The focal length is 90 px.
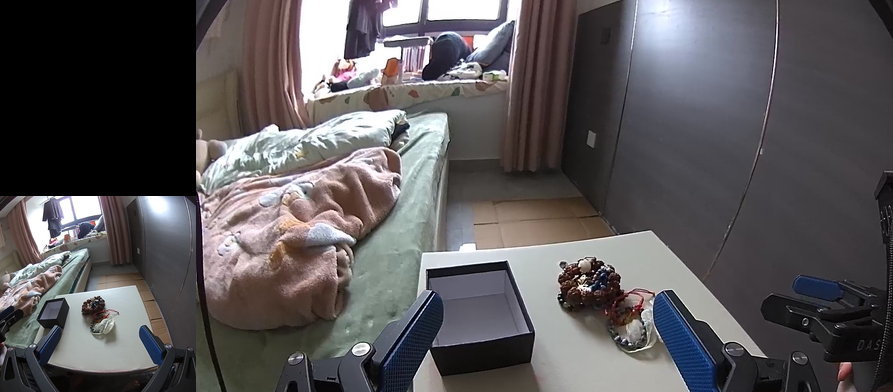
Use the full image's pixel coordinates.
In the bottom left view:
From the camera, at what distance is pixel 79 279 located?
38.89 inches

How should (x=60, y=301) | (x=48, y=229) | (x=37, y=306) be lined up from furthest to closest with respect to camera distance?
(x=48, y=229) > (x=37, y=306) > (x=60, y=301)

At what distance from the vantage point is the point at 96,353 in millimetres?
221

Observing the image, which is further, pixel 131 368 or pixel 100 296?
pixel 100 296

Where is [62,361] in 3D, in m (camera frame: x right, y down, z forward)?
(-0.110, 0.198, 0.208)

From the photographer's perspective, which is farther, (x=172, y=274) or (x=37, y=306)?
(x=172, y=274)

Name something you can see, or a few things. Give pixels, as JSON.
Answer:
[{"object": "clear bag", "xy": [107, 325]}]

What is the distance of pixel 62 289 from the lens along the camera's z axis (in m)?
0.603

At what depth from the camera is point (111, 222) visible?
1183mm

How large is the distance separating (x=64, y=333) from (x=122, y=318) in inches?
8.33

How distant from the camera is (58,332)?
9.5 cm

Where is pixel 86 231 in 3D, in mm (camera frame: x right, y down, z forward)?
(-262, -1373, 1679)

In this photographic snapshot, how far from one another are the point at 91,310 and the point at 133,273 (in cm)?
127.0

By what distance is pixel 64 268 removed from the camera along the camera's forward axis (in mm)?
895

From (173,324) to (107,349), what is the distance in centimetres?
62.6

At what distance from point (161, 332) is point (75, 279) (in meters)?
0.937

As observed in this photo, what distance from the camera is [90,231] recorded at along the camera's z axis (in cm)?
175.8

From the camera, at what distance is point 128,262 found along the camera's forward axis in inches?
65.17
